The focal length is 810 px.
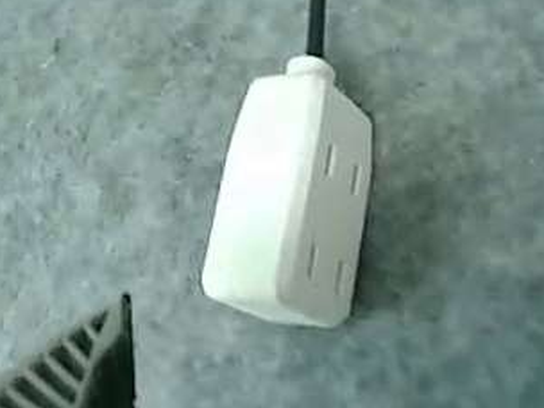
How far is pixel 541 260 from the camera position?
0.16 meters

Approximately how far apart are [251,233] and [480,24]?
0.07 metres

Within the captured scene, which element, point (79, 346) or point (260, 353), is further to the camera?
point (260, 353)

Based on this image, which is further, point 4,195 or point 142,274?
point 4,195

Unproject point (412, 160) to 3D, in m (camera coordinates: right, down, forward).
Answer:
(0.030, -0.009, 0.176)

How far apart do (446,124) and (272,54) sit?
5.1 centimetres

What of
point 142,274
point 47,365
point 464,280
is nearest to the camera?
point 47,365

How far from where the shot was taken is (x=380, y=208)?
0.18m

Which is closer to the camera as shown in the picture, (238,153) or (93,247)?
(238,153)

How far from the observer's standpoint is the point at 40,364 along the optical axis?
10.5 cm

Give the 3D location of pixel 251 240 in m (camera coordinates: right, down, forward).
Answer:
(-0.004, 0.007, 0.159)

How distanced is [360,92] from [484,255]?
0.05 meters

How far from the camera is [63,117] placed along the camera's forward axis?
0.775 feet

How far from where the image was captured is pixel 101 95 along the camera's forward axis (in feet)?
0.76

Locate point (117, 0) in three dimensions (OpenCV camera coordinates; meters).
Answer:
(-0.046, -0.061, 0.238)

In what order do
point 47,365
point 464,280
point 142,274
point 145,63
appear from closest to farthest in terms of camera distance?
point 47,365 < point 464,280 < point 142,274 < point 145,63

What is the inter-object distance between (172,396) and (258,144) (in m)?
0.07

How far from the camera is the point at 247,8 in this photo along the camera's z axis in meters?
0.21

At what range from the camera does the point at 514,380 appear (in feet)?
0.51

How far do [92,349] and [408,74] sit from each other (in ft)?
0.34

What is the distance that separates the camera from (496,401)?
15.5 cm

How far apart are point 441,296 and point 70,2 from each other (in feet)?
0.50

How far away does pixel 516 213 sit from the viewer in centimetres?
16.2
